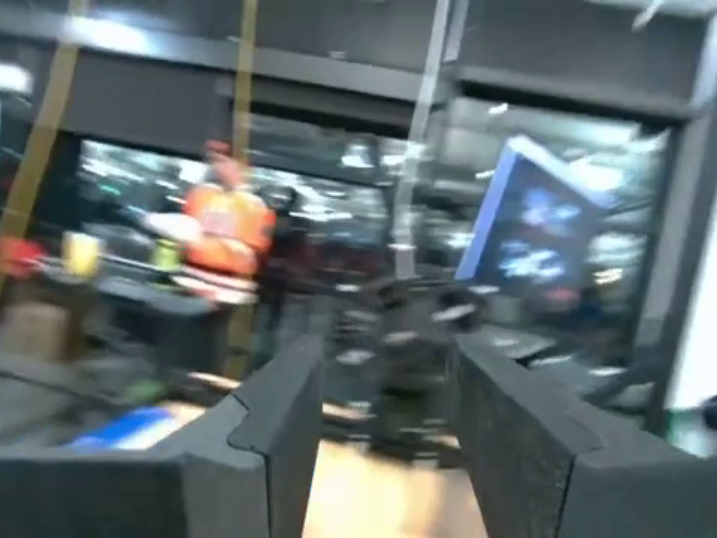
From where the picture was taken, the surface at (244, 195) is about 243.9 centimetres away.
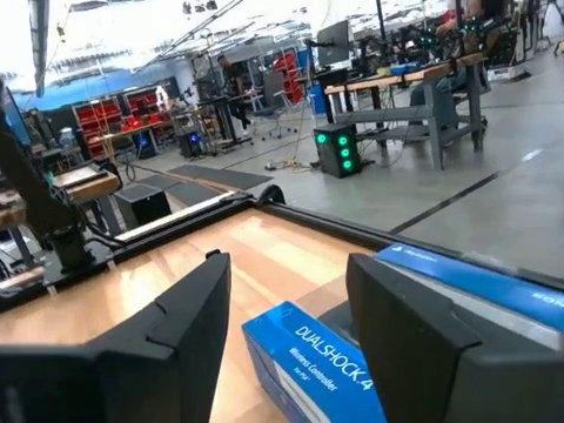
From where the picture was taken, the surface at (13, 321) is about 63.4 centimetres away.
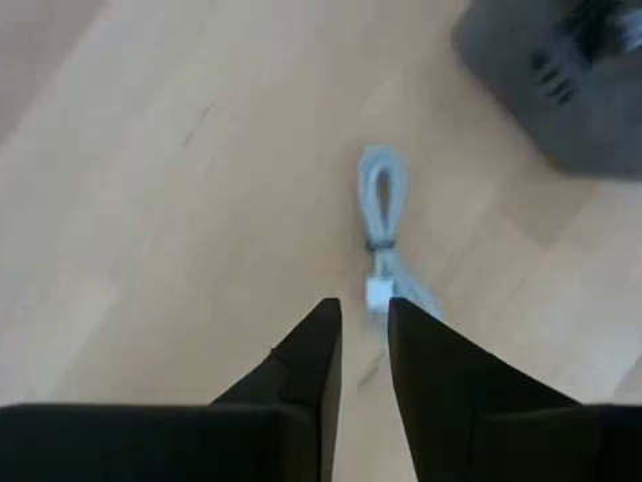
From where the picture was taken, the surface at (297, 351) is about 7.5 centimetres away.
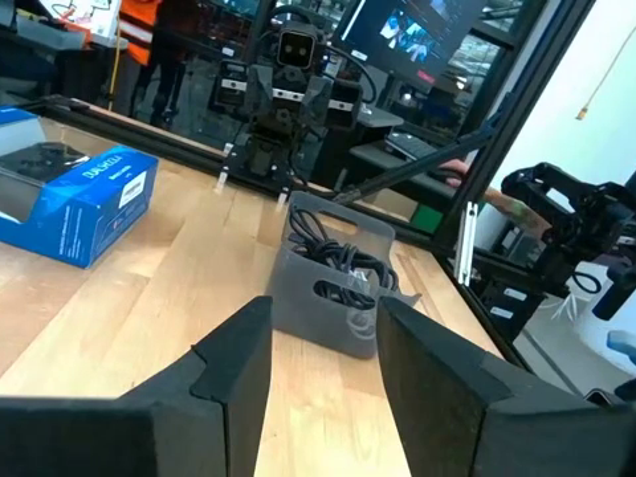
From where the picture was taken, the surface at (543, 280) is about 84.3 centimetres away.
